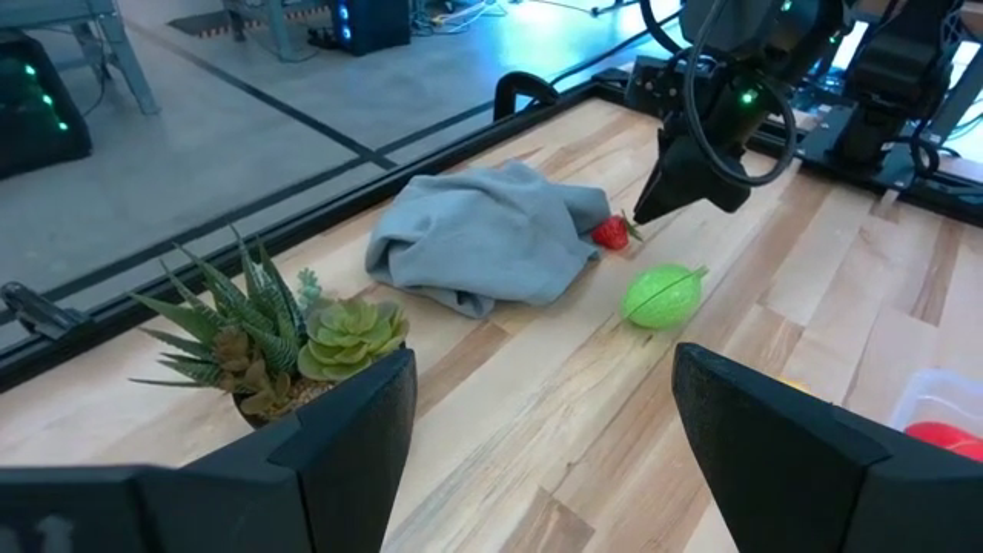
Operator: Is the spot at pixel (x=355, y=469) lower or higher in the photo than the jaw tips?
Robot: Lower.
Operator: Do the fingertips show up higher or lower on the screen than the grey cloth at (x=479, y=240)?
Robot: Lower.
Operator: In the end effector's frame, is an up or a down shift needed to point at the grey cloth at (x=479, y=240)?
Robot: Down.
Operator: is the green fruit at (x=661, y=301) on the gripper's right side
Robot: Yes.
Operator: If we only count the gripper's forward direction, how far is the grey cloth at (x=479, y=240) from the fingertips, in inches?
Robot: Around 12.0 inches.
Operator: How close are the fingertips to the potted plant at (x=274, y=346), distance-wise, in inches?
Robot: Around 8.0 inches.
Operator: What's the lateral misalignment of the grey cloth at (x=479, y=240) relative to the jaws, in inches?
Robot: Left: 1.0 inches.
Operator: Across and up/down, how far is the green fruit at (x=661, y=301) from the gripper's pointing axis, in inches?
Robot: Right: 4.6 inches / down: 3.6 inches.
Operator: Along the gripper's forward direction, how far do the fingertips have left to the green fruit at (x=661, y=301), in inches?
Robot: Around 10.5 inches.
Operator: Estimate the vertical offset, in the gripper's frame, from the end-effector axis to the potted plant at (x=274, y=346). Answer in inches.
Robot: Down: 2.7 inches.
